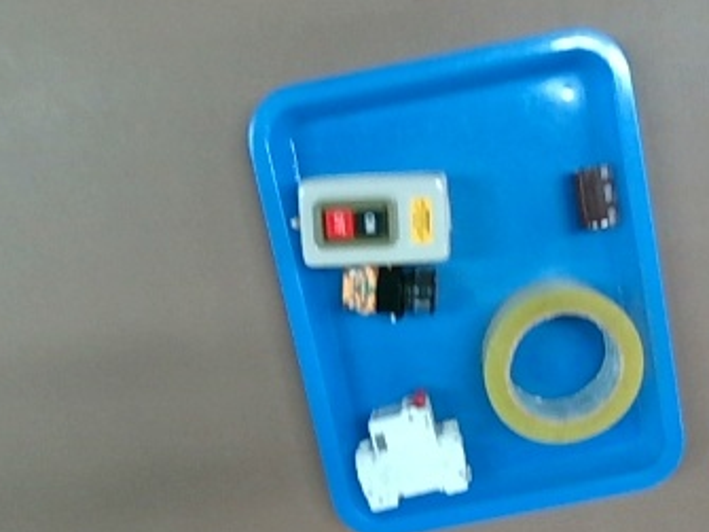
Give me the range from the camera to point (x=426, y=136). In inches, please. A rough figure will do. Answer: 23 inches.
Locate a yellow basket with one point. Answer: I don't see the yellow basket anywhere in the frame.
Does the tape sit beyond the 14 inches mark from the camera? (Y/N) Answer: Y.
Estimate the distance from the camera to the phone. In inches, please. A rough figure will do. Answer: I can't tell, because I don't see any phone.
Find the distance between point (x=644, y=471) and the camera. In inches, please. A rough figure will do. Answer: 23 inches.
